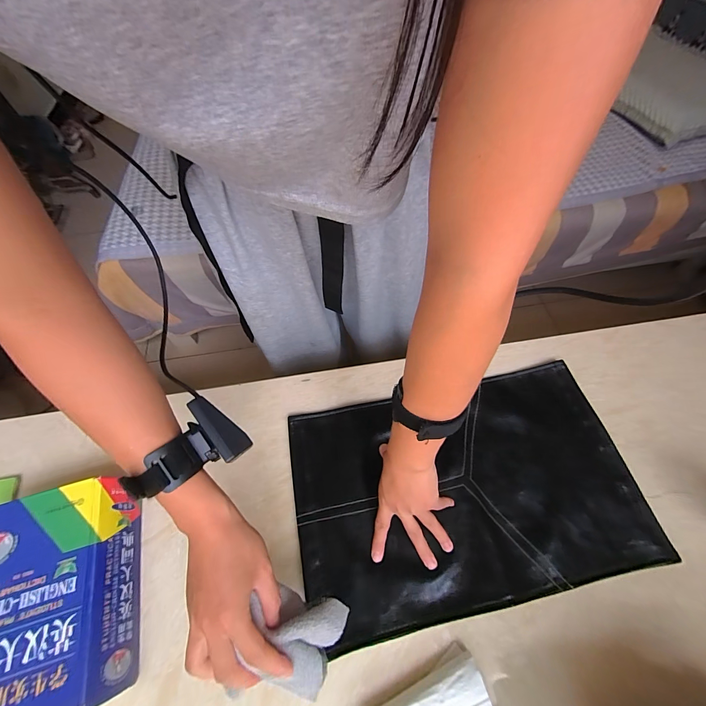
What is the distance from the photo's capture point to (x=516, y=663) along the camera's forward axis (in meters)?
0.342

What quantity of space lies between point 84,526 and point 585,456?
62.8 centimetres

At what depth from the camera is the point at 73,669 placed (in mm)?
300

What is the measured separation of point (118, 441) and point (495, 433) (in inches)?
17.29

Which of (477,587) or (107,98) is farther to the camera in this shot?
(477,587)

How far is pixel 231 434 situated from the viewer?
1.028ft

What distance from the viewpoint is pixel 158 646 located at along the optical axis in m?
0.353

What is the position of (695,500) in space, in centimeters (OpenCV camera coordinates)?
(43.2, 18.7, 40.6)

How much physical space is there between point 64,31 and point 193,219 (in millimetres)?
271

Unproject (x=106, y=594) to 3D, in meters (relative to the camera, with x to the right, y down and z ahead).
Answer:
(-0.258, 0.253, 0.337)

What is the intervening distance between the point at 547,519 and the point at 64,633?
53.6 cm

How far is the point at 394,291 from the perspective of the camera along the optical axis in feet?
1.918

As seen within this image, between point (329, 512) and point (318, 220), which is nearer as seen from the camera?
point (318, 220)

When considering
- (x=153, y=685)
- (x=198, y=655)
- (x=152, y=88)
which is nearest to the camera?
(x=152, y=88)

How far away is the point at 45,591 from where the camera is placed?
33.0cm

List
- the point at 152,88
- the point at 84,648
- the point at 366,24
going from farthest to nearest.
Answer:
the point at 84,648 > the point at 152,88 > the point at 366,24

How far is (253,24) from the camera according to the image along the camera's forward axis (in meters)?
0.135

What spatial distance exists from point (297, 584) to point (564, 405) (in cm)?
43.4

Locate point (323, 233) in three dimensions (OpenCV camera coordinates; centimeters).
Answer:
(-3.6, -14.4, 39.0)

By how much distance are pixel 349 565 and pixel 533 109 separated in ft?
1.442

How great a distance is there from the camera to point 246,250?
1.345 ft

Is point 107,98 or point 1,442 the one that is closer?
point 107,98

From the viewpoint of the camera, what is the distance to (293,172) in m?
0.207
